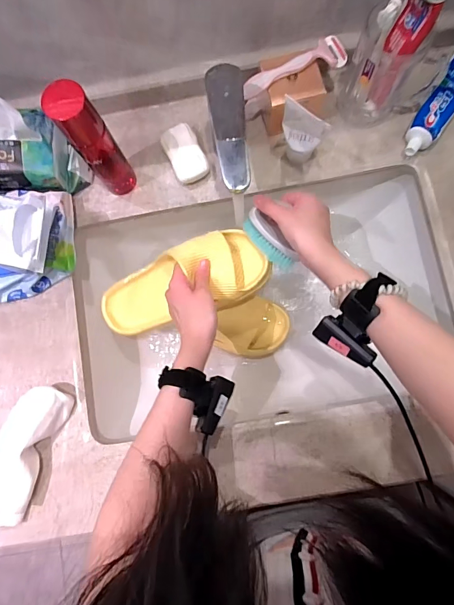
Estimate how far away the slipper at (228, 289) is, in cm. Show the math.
Edges: (102, 314), (264, 255)
True size across the line of sight ~ 23.8 cm
Size in pixels = sqrt((264 - 102)**2 + (314 - 255)**2) = 172 px
Focal length ~ 370 px
Depth = focal length * true size / size in pixels = 370 * 23.8 / 172 = 51.2 cm
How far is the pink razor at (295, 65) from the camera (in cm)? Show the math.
Edges: (243, 86), (345, 50)
True size across the line of sight ~ 13.7 cm
Size in pixels = sqrt((345 - 243)**2 + (86 - 50)**2) = 108 px
Depth = focal length * true size / size in pixels = 370 * 13.7 / 108 = 46.9 cm
